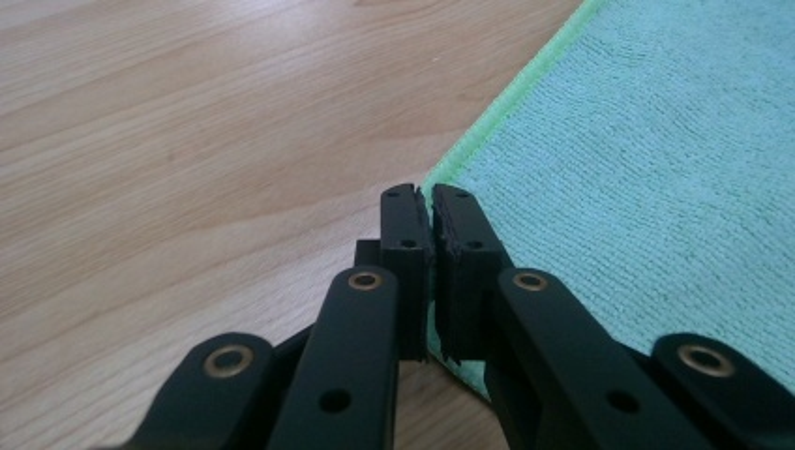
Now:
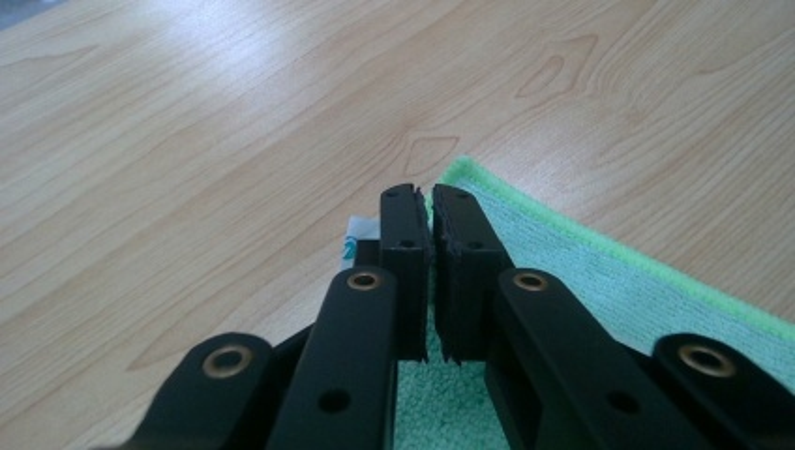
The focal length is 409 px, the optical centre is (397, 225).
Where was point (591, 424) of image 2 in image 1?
on the gripper
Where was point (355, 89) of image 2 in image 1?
out of view
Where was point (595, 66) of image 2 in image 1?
out of view
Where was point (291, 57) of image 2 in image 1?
out of view
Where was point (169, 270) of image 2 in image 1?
out of view
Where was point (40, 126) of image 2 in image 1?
out of view
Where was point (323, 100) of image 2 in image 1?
out of view
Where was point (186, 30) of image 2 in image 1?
out of view
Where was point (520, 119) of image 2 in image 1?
out of view
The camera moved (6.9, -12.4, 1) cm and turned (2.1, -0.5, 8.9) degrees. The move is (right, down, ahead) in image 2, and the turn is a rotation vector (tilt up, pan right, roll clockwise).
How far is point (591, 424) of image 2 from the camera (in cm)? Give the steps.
Same point in image 1: it moves with the camera, so can't triangulate
Depth by eye ~ 4.8 cm
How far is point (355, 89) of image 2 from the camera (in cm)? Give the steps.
Same point in image 1: out of view, so can't triangulate
Depth by eye ~ 19.6 cm
